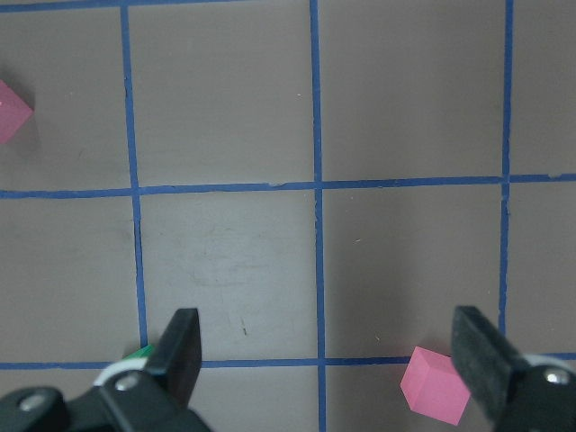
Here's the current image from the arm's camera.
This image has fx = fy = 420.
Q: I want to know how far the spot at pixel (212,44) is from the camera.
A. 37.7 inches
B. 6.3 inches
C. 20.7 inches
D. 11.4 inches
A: C. 20.7 inches
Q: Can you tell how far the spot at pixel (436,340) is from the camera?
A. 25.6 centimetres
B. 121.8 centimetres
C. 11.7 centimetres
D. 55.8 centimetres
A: D. 55.8 centimetres
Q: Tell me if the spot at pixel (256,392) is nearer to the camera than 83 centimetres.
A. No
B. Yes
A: B. Yes
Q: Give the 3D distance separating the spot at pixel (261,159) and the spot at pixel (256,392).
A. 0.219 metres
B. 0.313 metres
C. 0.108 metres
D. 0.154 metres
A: B. 0.313 metres
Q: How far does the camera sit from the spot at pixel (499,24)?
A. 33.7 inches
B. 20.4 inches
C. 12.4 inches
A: B. 20.4 inches
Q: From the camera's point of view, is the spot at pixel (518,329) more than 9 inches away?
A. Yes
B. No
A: A. Yes
